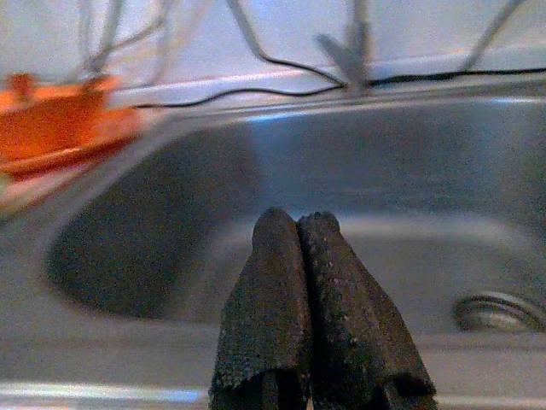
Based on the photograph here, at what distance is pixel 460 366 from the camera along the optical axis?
94mm

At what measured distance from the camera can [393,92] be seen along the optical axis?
46.1 centimetres

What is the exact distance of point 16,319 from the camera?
138 mm

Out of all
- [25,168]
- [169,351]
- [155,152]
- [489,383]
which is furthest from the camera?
[155,152]

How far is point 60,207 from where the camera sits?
242 mm

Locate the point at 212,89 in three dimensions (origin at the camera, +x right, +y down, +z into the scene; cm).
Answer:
(-8.8, -16.8, 51.6)

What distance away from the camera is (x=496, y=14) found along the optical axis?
43.8 cm

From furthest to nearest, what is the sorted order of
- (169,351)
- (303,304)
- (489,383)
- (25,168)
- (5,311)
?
(25,168), (5,311), (169,351), (489,383), (303,304)

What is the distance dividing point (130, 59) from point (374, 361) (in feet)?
1.829

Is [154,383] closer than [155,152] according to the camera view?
Yes

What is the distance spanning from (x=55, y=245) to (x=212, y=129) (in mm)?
257

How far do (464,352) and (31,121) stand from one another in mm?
385

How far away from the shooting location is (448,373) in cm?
9.1

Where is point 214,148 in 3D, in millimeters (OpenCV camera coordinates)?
(-71, -66, 431)

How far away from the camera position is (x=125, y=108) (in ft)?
1.333

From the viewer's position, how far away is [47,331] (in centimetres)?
12.9

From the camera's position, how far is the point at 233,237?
18.27 inches

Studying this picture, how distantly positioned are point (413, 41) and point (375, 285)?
49.5cm

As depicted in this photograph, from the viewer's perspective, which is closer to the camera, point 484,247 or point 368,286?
point 368,286

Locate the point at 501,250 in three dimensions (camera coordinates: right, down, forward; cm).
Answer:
(27.9, 6.1, 41.0)

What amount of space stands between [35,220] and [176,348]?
0.548 feet

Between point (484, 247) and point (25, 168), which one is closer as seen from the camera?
point (25, 168)

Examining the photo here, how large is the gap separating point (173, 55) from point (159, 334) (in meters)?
0.476
